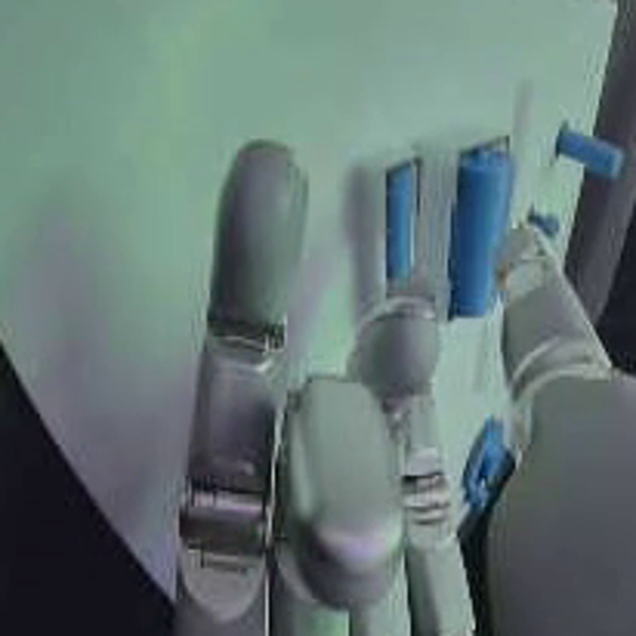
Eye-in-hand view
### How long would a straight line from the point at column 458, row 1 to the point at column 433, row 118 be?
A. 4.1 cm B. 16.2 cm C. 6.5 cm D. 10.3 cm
A

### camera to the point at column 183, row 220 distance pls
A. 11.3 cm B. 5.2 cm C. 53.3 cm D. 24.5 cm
A

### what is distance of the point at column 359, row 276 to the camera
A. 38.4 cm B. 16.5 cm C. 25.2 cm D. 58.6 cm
B

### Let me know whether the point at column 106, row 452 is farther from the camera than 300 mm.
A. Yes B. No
B

